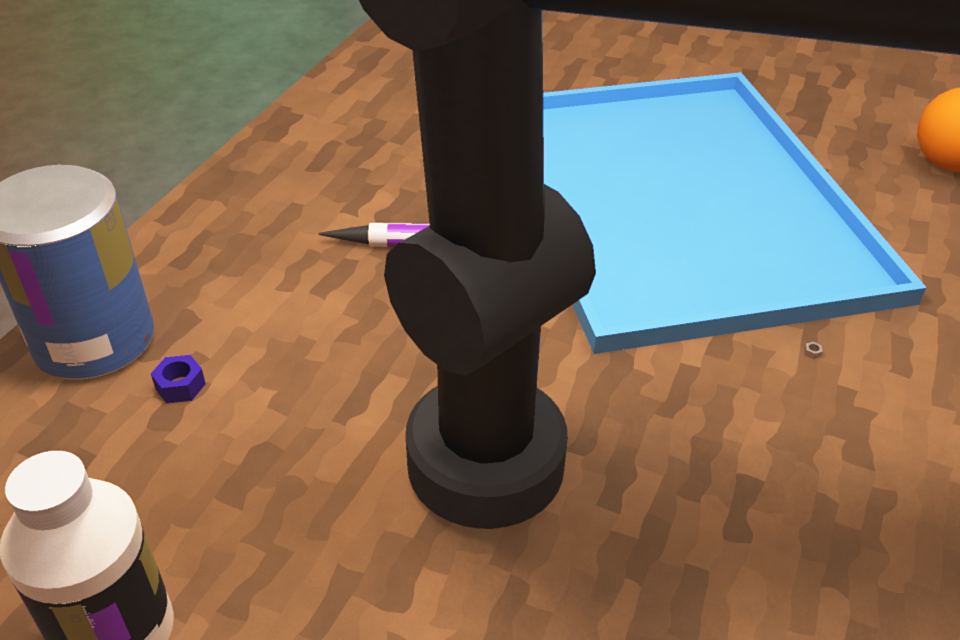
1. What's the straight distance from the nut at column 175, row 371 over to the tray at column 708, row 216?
15.3 inches.
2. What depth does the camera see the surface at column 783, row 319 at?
24.6 inches.
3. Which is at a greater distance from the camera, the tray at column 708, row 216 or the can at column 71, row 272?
The tray.
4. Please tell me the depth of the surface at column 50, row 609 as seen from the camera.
15.8 inches.
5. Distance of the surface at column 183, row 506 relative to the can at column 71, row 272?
5.6 inches.
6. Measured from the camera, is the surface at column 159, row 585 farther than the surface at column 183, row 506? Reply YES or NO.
NO.
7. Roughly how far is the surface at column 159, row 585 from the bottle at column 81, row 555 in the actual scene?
2.4 inches.
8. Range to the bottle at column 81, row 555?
15.5 inches.
